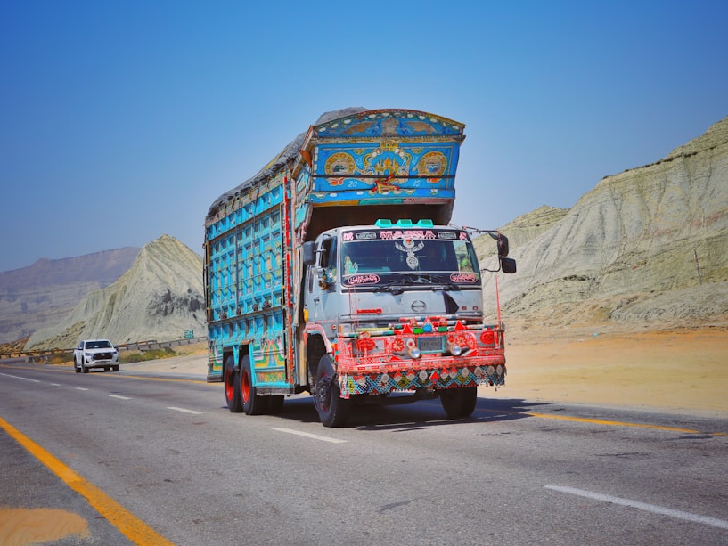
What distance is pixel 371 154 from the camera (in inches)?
495

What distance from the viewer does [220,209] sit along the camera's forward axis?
17.4m

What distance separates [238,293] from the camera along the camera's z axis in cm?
1593

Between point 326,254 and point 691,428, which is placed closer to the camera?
point 691,428

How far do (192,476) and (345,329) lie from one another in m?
3.43

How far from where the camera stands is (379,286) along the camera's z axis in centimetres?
1155

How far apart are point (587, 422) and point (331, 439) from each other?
350 cm

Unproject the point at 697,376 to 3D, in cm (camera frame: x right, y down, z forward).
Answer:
(834, 259, 2027)

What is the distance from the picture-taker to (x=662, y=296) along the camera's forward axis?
49218 millimetres

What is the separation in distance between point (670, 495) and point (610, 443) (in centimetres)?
291

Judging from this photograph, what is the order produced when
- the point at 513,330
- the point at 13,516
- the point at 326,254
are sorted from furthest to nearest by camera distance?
the point at 513,330
the point at 326,254
the point at 13,516

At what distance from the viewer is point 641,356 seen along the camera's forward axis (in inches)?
1079

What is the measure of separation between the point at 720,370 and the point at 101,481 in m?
18.0

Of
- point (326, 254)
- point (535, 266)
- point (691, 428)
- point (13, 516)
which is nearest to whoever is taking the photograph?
point (13, 516)

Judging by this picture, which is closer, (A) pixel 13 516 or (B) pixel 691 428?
(A) pixel 13 516

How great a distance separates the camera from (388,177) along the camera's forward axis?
12781 millimetres

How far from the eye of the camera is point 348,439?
10.5 meters

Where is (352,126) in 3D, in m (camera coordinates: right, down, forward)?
(-0.18, -2.24, 12.39)

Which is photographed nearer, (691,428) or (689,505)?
(689,505)

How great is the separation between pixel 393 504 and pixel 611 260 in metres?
66.1

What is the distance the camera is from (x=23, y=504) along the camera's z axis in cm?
737

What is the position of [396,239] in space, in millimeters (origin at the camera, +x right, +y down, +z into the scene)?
(488, -501, 12030)

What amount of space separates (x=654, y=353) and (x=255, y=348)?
1822 centimetres
